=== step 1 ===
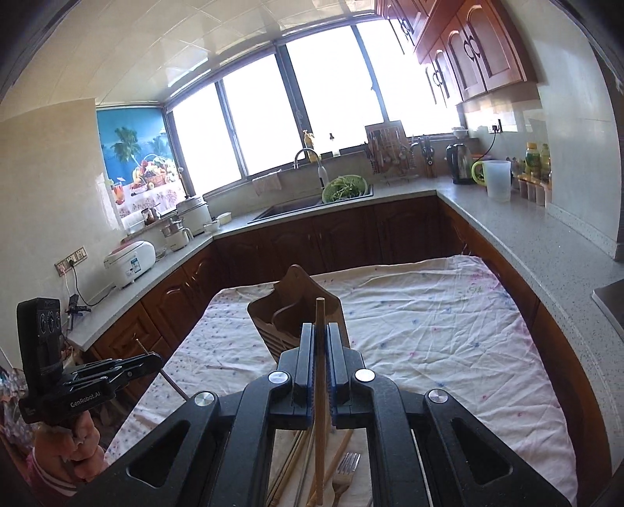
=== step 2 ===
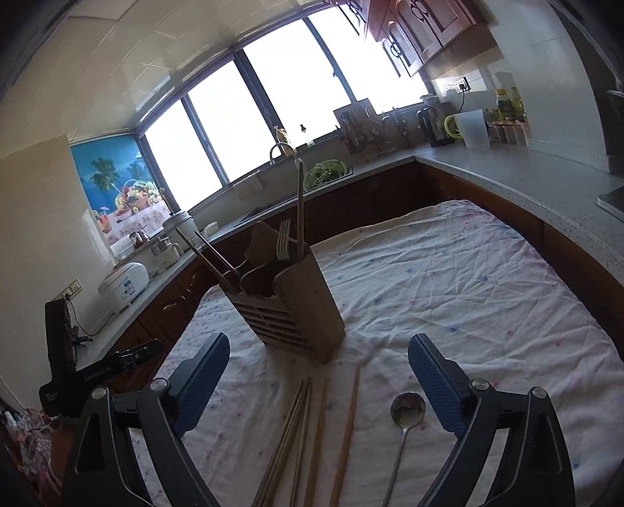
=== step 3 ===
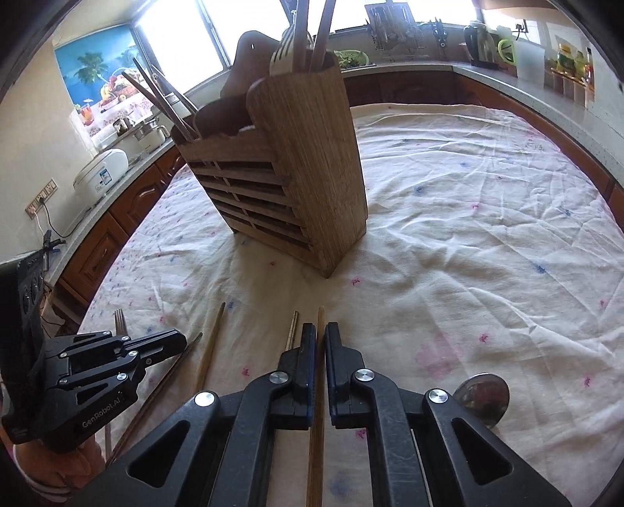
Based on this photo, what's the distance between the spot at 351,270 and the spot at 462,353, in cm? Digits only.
9.8
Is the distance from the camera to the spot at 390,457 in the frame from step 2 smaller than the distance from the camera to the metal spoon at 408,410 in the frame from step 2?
yep
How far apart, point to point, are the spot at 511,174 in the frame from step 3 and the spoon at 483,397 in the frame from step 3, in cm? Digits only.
24.1
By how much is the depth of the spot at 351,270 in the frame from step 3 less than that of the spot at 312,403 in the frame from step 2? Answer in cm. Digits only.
7.6
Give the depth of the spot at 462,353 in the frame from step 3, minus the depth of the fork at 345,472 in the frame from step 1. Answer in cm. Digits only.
-10.4
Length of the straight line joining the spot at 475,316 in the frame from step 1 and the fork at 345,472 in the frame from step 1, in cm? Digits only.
35.2
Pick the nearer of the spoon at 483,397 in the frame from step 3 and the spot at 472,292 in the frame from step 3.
spoon at 483,397 in the frame from step 3
